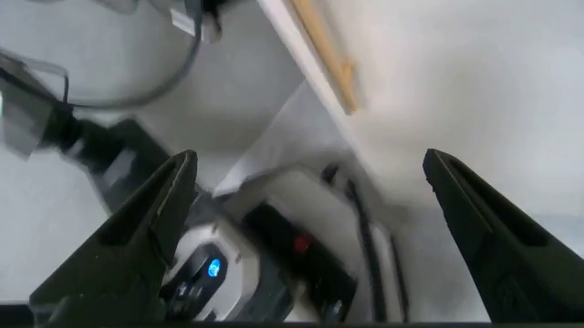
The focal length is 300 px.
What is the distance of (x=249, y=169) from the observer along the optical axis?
100.1cm

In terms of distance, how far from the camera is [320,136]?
91.2 cm

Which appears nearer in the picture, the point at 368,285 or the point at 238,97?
the point at 368,285

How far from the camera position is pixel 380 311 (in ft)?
1.65

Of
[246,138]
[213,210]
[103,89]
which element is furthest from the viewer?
[246,138]

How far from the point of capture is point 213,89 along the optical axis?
0.81 metres

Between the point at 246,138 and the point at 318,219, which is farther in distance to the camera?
the point at 246,138

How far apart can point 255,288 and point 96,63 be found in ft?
1.84

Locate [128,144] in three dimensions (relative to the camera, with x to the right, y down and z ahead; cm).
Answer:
(-29.8, -3.5, 54.8)

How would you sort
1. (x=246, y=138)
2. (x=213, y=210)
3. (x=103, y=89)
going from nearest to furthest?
(x=213, y=210), (x=103, y=89), (x=246, y=138)

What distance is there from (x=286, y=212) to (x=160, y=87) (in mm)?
429

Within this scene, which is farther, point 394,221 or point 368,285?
point 394,221

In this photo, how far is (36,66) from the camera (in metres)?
0.56

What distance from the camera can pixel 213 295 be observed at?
1.332ft

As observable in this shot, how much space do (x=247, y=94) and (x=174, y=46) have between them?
25.0 centimetres

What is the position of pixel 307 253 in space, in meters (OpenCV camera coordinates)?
(0.035, 0.179, 0.589)

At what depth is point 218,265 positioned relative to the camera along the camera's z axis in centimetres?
42.1

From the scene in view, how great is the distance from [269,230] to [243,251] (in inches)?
9.13

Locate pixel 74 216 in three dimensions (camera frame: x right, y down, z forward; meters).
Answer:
(-0.537, 0.132, 0.739)

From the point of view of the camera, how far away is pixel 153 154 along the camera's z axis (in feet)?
1.81

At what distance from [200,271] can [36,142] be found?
0.31 m

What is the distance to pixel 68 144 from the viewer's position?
1.612ft

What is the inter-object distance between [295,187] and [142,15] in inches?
19.17
